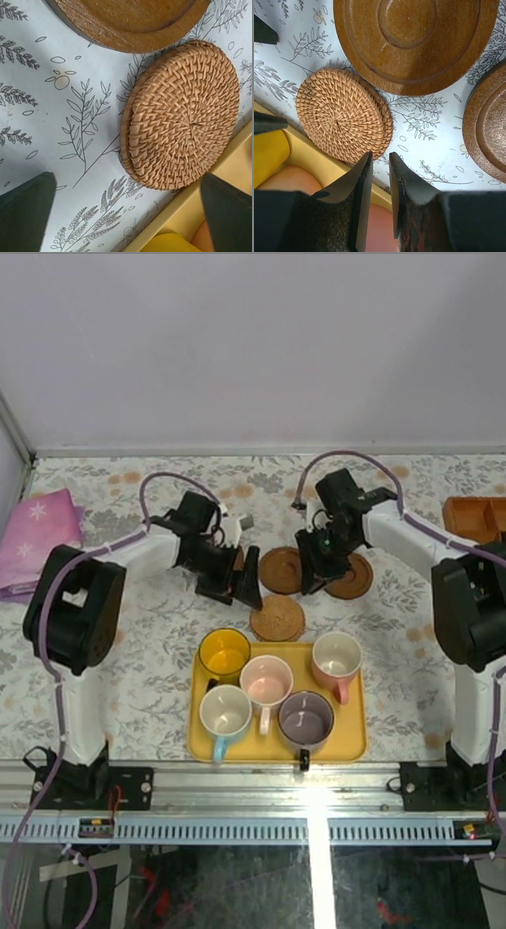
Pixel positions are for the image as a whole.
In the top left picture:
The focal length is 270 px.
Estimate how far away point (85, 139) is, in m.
0.153
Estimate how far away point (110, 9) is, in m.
0.123
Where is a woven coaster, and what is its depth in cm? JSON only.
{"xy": [183, 114], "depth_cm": 17.1}
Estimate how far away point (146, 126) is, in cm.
15.7
